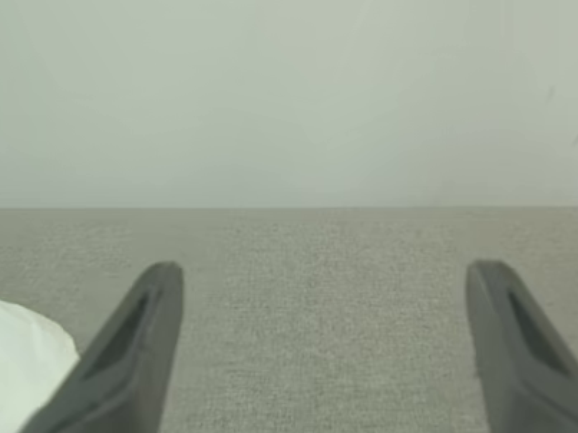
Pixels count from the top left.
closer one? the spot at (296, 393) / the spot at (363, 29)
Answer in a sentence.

The spot at (296, 393) is closer to the camera.

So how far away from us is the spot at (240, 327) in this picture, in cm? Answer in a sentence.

It's 31.2 cm away.

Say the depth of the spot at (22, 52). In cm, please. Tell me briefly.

56.5 cm or so.

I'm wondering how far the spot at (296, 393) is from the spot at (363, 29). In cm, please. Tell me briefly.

Straight line: 36.6 cm.

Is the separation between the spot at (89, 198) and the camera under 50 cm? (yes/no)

No

